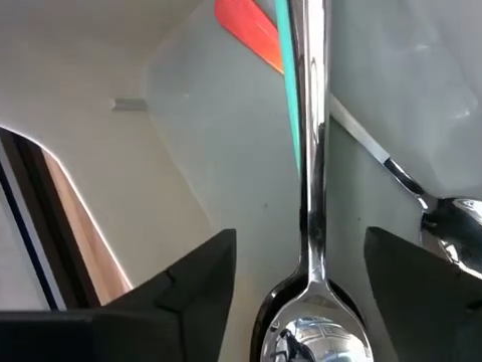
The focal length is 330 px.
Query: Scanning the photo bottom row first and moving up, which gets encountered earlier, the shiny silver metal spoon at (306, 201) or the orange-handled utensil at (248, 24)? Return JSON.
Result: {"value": "the shiny silver metal spoon"}
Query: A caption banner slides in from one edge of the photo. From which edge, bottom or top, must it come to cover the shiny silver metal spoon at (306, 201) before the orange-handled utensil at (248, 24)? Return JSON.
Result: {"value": "bottom"}
